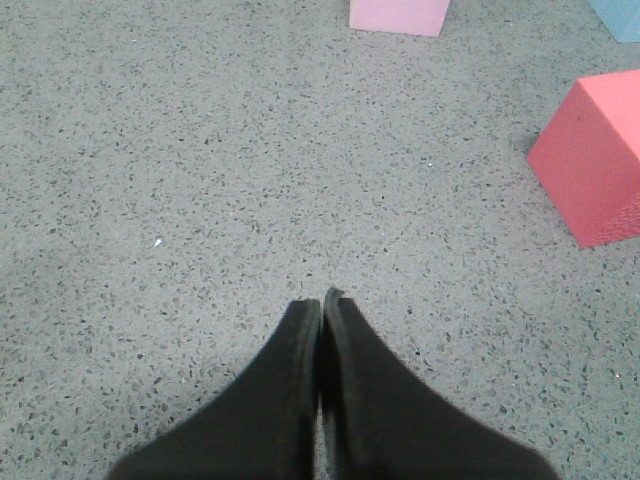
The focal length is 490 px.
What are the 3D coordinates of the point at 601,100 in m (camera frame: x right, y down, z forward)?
(0.129, -0.054, 0.228)

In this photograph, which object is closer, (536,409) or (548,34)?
(536,409)

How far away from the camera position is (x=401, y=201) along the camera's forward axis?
0.261 m

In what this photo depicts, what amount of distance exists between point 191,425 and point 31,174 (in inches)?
9.19

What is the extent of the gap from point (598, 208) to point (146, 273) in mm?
216

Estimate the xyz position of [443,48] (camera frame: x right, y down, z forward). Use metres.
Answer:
(0.083, -0.115, 0.334)

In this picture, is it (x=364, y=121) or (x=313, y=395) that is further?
(x=364, y=121)

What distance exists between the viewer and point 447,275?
0.784ft

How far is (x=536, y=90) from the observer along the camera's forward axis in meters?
0.317

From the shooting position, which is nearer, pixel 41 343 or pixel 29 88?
pixel 41 343

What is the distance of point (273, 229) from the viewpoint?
0.246m

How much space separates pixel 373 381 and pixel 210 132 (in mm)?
224

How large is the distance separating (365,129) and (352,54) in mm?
67

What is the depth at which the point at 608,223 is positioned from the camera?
0.764 ft

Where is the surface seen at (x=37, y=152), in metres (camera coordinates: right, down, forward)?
(-0.150, -0.035, 0.262)

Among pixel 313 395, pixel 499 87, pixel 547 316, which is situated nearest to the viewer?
pixel 313 395

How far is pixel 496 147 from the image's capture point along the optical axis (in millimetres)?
287

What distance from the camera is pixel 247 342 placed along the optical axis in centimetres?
21.4

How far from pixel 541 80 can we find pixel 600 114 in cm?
10.8

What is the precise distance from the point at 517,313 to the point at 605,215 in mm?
63

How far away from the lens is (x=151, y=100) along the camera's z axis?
0.945 ft

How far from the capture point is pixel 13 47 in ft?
0.998

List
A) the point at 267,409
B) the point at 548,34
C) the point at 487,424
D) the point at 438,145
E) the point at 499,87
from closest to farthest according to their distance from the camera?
the point at 267,409, the point at 487,424, the point at 438,145, the point at 499,87, the point at 548,34
